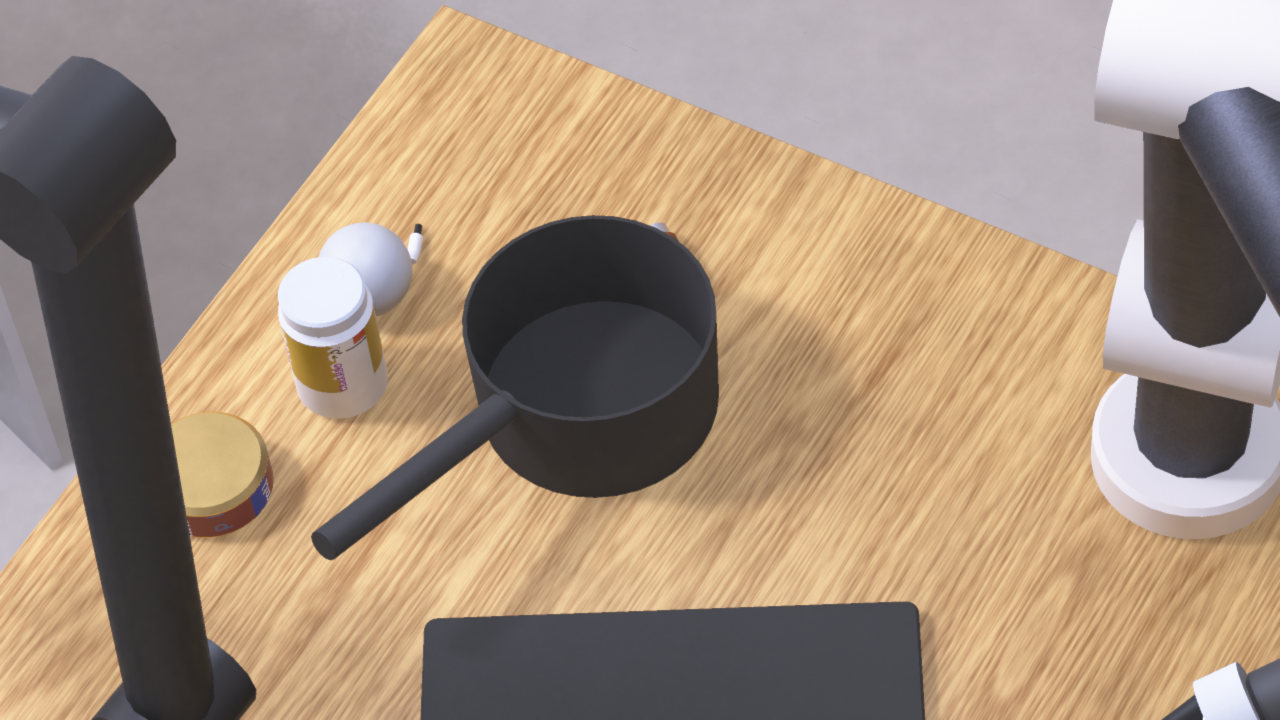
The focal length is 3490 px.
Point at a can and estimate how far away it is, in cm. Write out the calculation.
Location: (221, 472)
Edge pixels: (216, 412), (235, 530)
Span in the image = sqrt((235 - 216)^2 + (530 - 412)^2) = 120 px
Real span: about 8.4 cm
Depth = focal length * real span / span in the image = 3490 * 8.4 / 120 = 244.3 cm
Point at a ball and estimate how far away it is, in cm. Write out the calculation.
Location: (374, 261)
Edge pixels: (341, 228), (404, 295)
Span in the image = sqrt((404 - 341)^2 + (295 - 228)^2) = 92 px
Real span: about 6.4 cm
Depth = focal length * real span / span in the image = 3490 * 6.4 / 92 = 242.8 cm
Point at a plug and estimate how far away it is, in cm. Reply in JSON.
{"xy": [415, 243], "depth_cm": 248.0}
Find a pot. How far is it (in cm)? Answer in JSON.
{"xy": [573, 369], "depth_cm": 241.4}
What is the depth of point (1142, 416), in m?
2.276
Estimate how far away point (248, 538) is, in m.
2.355
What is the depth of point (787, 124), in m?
3.608
